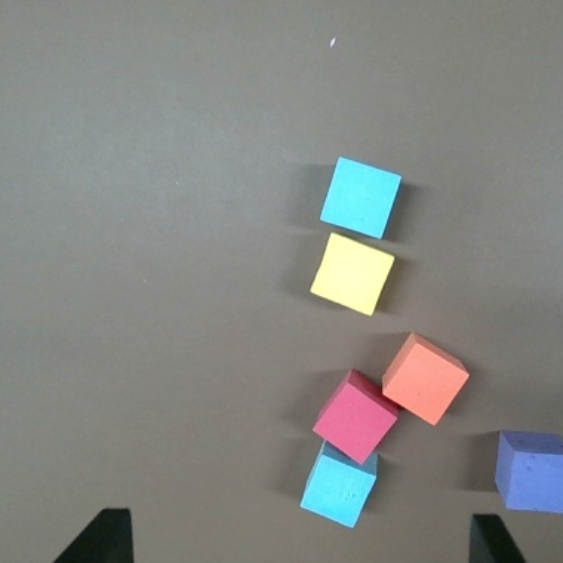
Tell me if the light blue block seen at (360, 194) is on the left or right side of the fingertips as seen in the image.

right

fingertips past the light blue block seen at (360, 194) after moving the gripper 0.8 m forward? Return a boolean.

True

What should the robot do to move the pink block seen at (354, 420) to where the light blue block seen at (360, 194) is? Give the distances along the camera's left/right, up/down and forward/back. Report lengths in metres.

0.004 right, 0.210 up, 0.038 back

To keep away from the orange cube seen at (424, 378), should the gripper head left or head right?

left

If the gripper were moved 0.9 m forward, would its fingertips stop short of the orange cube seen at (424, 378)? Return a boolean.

False

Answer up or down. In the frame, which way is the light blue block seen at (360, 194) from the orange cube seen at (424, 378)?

up

